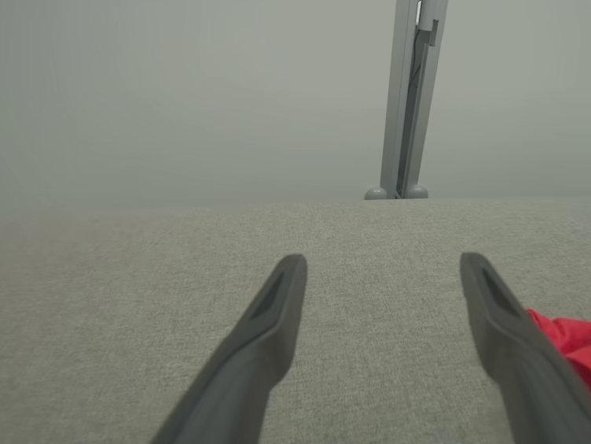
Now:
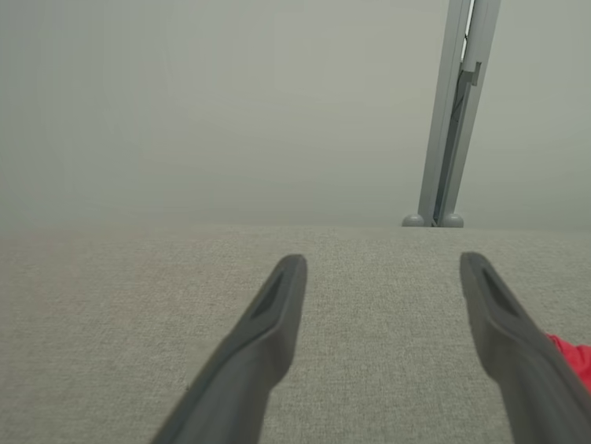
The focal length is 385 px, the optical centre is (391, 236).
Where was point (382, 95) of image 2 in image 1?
[333, 60]
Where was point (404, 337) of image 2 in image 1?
[365, 322]
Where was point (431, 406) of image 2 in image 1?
[398, 400]
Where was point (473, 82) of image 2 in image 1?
[430, 42]
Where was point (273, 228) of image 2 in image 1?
[216, 209]
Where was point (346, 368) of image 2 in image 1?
[298, 364]
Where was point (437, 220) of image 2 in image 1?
[400, 193]
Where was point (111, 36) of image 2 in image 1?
[18, 1]
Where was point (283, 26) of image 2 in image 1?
out of view
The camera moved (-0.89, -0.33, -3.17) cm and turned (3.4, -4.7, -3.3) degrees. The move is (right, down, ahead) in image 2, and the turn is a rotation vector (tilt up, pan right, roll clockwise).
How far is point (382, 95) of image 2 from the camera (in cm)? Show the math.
In image 1: (333, 60)
Lens distortion: small
Without the rotation = (333, 60) rotated by (-3.4, 4.7, 3.3) degrees = (375, 86)
Shift in y = 86 − 95 = -9 px, too small to triangulate
Depth by eye ≈ 61.2 cm
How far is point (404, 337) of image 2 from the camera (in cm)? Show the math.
In image 1: (365, 322)
Lens distortion: small
Without the rotation = (365, 322) rotated by (-3.4, 4.7, 3.3) degrees = (391, 345)
Shift in x = 391 − 404 = -13 px
Pixels from centre = 391 − 391 = 0 px
Depth = (focal length × move right − pixels from centre × move ahead) ÷ shift = (385 × (-0.89) − 0 × (-3.17)) ÷ (-13) = (-342.65 − 0) ÷ (-13) = -342.65 ÷ (-13) = 26.4 cm
